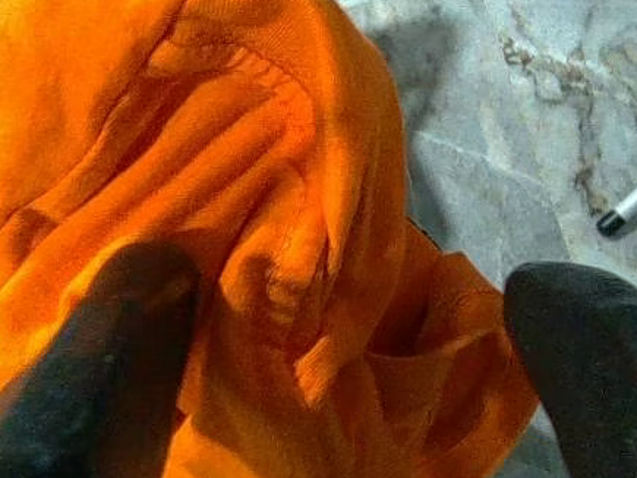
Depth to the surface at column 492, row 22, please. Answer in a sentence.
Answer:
From the look of it, the surface at column 492, row 22 is 103.1 cm from the camera.
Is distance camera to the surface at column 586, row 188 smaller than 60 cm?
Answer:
no
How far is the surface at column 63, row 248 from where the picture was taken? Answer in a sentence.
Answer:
The range from the camera to the surface at column 63, row 248 is 10.3 cm.
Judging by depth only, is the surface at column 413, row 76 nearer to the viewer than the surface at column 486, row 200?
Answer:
no
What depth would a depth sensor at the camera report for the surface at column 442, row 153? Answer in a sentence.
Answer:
The image puts the surface at column 442, row 153 at a depth of 93.6 cm.
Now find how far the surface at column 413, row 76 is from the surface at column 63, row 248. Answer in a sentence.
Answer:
The actual distance between the surface at column 63, row 248 and the surface at column 413, row 76 is close to 98.1 cm.
